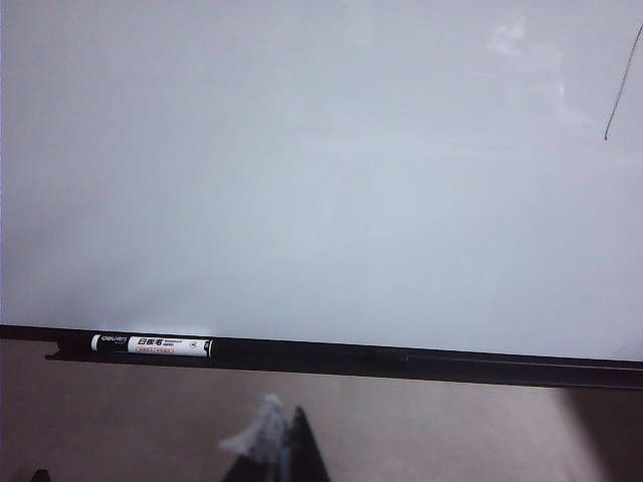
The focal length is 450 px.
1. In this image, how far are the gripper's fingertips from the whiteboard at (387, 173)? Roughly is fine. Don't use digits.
thirty-one centimetres
